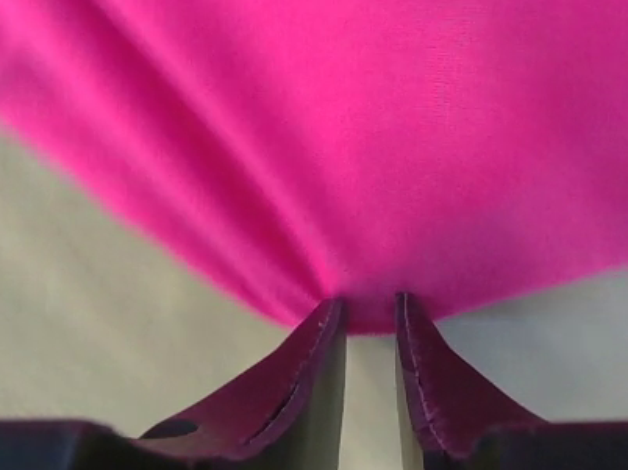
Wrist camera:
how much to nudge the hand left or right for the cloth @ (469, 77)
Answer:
Should be 2.0 cm to the right.
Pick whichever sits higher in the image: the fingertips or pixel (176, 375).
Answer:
The fingertips are higher in the image.
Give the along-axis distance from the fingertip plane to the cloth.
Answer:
Around 1.5 cm forward.
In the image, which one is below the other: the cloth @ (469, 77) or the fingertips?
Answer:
In the image, the fingertips are below the cloth @ (469, 77).
